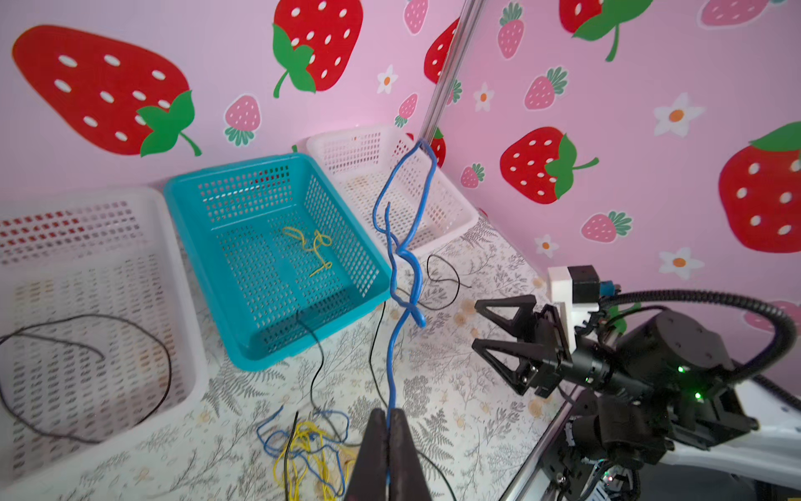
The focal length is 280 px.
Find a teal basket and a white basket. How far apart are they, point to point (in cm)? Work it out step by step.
Teal basket: pixel (235, 204), depth ≈ 55.0 cm
White basket: pixel (90, 254), depth ≈ 45.0 cm
Gap in the image plane ≈ 20.2 cm
Depth gap = 55.0 − 45.0 = 10.0 cm
Distance = √(gap in the image plane² + depth gap²) = √(20.2² + 10.0²) = 22.5 cm
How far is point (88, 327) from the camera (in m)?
0.41
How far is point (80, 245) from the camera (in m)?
0.44
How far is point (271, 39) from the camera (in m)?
0.48
